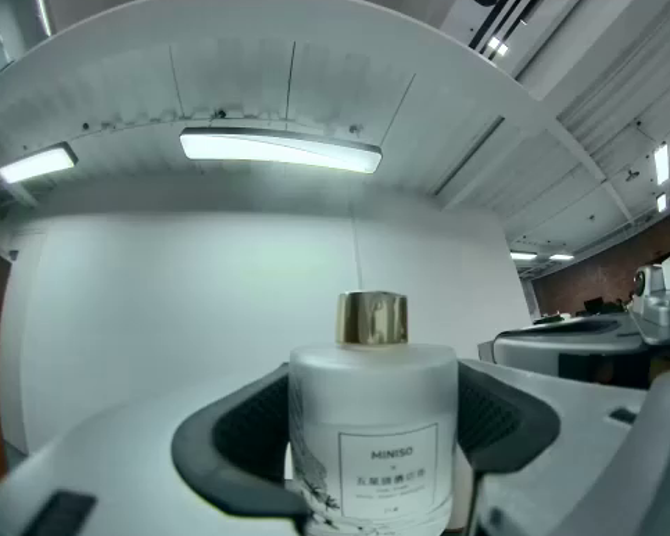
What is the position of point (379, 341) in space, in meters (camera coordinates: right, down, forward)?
(0.020, 0.034, 0.092)

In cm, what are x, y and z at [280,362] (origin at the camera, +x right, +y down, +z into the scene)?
(-33.3, 55.7, 119.7)

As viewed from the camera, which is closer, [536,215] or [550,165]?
[550,165]

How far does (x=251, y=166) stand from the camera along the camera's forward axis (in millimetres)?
1605

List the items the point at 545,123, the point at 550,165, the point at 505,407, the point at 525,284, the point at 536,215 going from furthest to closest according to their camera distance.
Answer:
the point at 525,284, the point at 536,215, the point at 550,165, the point at 545,123, the point at 505,407

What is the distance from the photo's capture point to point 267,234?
1493 mm

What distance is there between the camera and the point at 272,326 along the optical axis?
4.177 ft

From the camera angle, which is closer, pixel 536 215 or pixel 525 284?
pixel 536 215

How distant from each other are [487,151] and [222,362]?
2486 mm

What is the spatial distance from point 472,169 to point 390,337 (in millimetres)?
2082

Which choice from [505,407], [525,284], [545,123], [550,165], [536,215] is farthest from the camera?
[525,284]

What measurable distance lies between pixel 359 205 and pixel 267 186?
79.0cm

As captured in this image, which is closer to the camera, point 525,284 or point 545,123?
point 545,123

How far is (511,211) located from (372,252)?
2279mm

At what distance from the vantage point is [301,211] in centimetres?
162.1

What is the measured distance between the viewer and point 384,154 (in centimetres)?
154.5

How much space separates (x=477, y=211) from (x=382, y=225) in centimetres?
142.3

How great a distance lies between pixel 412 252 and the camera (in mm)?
1676

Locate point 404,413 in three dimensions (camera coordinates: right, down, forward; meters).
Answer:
(0.024, 0.056, 0.067)

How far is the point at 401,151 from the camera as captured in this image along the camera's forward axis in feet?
4.966

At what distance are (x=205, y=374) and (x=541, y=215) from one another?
4281 mm

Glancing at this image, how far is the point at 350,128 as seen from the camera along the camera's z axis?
1322mm

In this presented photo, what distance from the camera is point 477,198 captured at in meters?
2.012
